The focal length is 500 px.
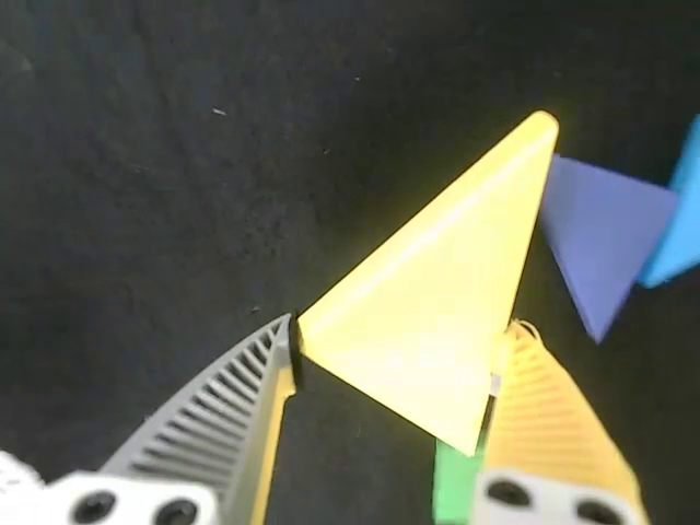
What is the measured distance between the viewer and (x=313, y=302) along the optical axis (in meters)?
0.155

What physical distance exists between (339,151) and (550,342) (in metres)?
0.089

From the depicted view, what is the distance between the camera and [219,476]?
0.263ft

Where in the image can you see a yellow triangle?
(438, 295)

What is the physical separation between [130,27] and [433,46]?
0.255 feet

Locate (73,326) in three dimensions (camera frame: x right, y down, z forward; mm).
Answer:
(-85, 23, 162)

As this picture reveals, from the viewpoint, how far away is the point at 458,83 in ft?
0.429

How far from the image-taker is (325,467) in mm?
178

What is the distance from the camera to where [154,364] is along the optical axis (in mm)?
166

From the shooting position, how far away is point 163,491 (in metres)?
0.073

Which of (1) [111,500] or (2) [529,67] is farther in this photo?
(2) [529,67]

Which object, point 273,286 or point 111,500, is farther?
point 273,286

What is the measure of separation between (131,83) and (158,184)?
2.7 centimetres

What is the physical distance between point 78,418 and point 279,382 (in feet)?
0.349

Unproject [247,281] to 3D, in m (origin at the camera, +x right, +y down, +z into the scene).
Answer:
(-0.028, 0.008, 0.154)

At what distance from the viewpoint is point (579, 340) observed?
0.157m

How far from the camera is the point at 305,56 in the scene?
0.129m

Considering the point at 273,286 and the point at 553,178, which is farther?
the point at 273,286
